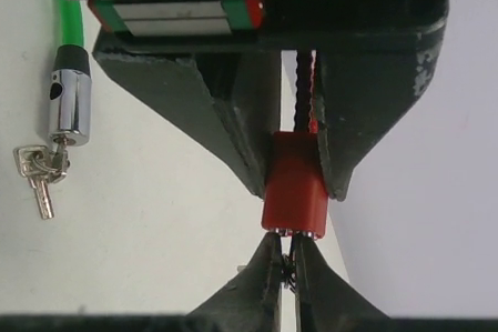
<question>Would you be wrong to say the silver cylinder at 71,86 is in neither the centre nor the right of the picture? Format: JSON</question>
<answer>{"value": "no"}</answer>
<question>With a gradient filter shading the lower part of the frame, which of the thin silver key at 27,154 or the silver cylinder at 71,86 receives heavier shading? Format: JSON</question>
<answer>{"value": "the thin silver key"}</answer>
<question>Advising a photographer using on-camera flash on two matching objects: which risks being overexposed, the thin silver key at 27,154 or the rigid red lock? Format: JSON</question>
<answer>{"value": "the rigid red lock"}</answer>
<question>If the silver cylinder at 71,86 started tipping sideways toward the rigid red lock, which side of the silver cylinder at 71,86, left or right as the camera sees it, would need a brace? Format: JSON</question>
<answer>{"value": "right"}</answer>
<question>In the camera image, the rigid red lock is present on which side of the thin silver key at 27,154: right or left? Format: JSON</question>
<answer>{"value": "right"}</answer>
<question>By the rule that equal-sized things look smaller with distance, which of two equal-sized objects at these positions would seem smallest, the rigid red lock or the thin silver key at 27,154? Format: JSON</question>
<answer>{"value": "the thin silver key"}</answer>
